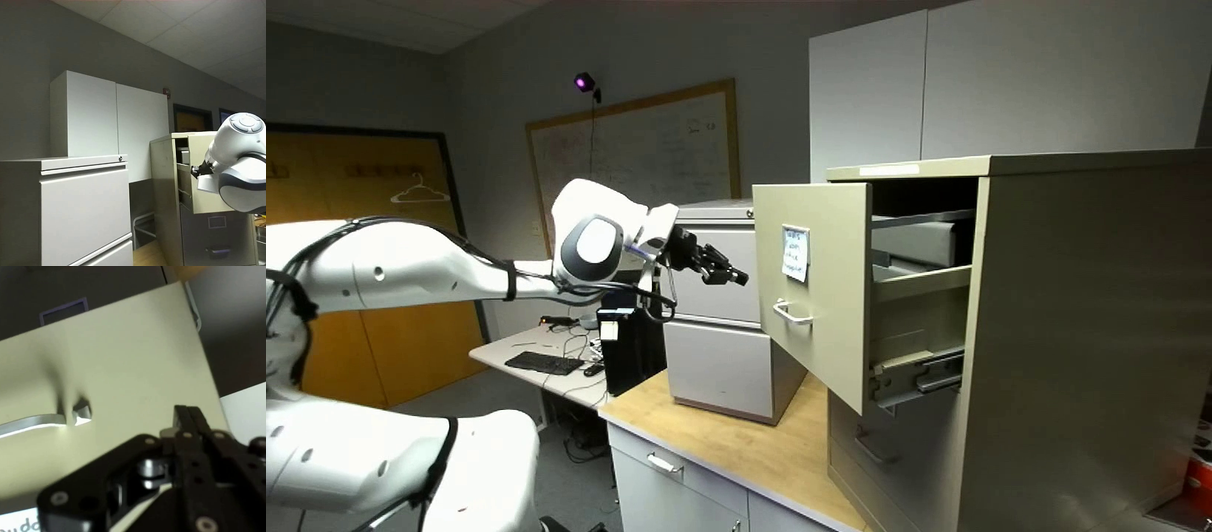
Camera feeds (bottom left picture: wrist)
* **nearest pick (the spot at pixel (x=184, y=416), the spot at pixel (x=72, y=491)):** the spot at pixel (x=72, y=491)
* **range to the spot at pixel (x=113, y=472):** 9.9 cm
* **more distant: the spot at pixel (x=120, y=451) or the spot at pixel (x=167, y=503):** the spot at pixel (x=120, y=451)
